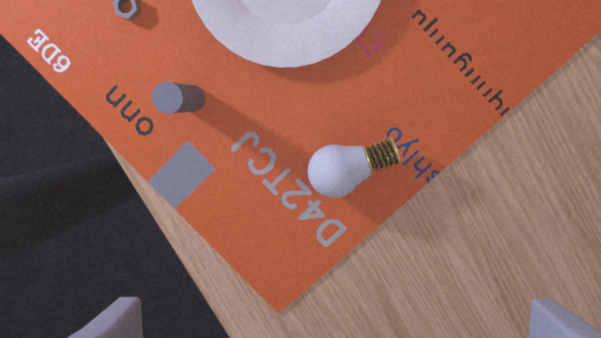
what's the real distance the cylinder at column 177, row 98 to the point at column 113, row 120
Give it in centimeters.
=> The Euclidean distance from the cylinder at column 177, row 98 to the point at column 113, row 120 measures 10.6 cm.
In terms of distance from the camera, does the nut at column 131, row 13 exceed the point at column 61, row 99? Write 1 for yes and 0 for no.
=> 0
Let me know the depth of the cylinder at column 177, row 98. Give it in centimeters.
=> The camera's distance to the cylinder at column 177, row 98 comes out to 33.7 cm.
